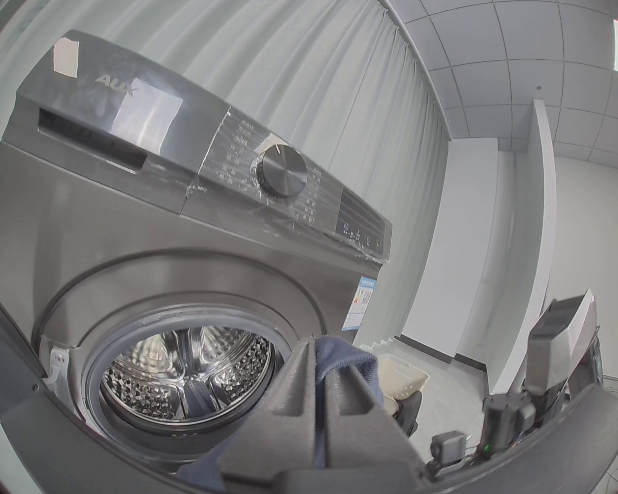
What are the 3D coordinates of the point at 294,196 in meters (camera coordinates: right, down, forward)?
(-0.018, -0.063, 0.239)

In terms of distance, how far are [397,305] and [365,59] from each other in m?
2.269

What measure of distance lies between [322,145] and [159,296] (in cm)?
97.6

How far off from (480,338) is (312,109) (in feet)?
9.440

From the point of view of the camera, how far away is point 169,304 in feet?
0.619

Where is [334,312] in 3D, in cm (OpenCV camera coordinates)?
(4.6, 11.8, 35.0)

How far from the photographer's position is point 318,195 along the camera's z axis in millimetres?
267

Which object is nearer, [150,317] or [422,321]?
[150,317]

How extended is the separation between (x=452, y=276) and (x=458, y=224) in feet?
2.225

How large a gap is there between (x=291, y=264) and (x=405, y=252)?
1871 millimetres

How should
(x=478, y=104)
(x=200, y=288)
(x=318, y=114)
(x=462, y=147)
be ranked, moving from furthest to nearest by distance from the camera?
(x=462, y=147) > (x=478, y=104) > (x=318, y=114) > (x=200, y=288)

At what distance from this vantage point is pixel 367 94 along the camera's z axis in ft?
3.548

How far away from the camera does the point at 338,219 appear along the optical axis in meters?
0.296

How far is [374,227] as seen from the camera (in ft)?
1.224

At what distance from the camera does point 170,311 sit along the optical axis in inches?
7.35

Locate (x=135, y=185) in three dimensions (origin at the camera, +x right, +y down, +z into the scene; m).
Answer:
(-0.155, -0.052, 0.137)

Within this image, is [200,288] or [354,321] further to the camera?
[354,321]

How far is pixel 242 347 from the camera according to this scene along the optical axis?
60.6 cm

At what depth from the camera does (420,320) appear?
7.219 ft

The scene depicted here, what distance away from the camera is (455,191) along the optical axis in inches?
88.32

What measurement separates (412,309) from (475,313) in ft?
2.644

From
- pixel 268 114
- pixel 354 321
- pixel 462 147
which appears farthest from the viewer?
pixel 462 147

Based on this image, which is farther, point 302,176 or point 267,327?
point 267,327
